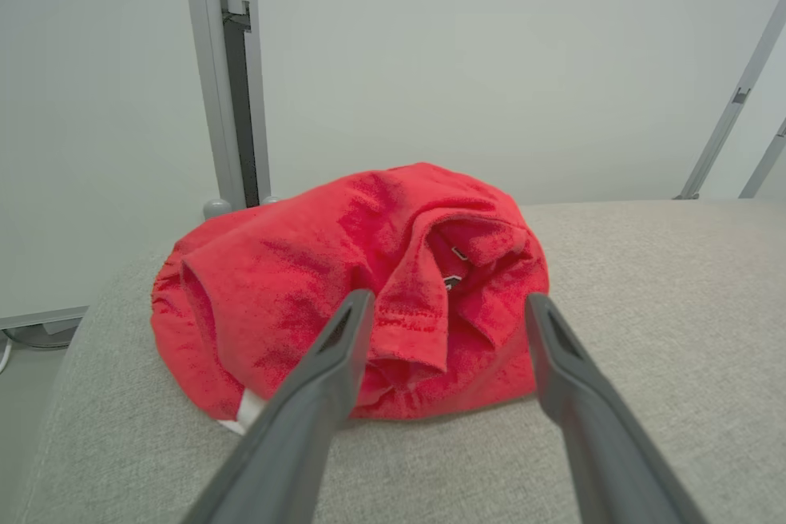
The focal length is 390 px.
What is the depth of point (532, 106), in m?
0.70
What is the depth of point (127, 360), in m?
0.21
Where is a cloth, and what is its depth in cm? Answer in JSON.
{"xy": [410, 232], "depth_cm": 13.9}
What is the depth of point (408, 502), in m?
0.16
